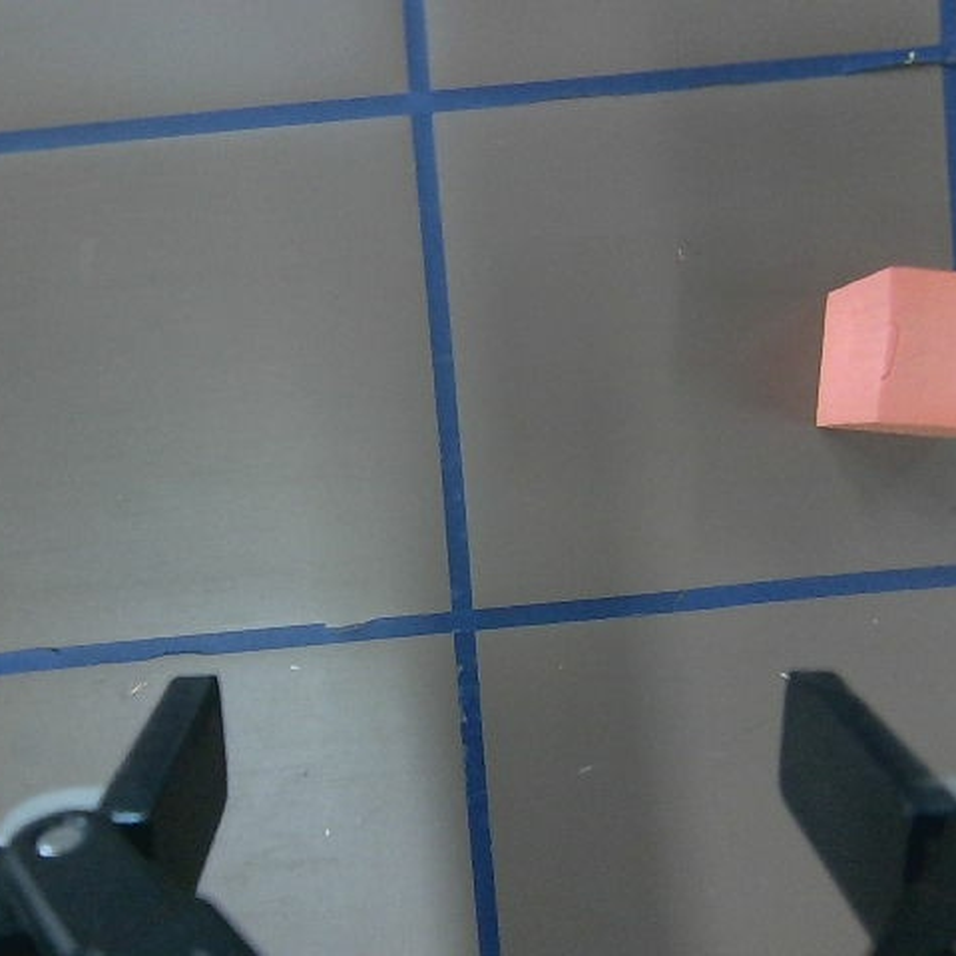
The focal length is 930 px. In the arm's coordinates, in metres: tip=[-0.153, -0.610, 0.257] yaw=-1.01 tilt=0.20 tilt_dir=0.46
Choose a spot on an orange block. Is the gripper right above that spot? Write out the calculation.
Orange block: at (925, 353)
Going straight down, the gripper lands at: (462, 556)
Error right in the image ~ 0.181 m
Error up in the image ~ 0.083 m
Image right, in the arm's axes = (cos(yaw), sin(yaw)) = (cos(-1.01), sin(-1.01)) = (0.532, -0.847)
Image up, in the arm's axes = (-sin(yaw), cos(yaw)) = (0.847, 0.532)
Move = error right * image right + error up * image up = 0.181 * (0.532, -0.847) + 0.083 * (0.847, 0.532) = (0.167, -0.109) m
Goal = tip + move = (-0.153, -0.610) + (0.167, -0.109) = (0.014, -0.719) m
Distance to move = sqrt(0.167**2 + (-0.109)**2) = 0.199 m
Lined up (within 0.02 m)? 0.199 >= 0.02, so no
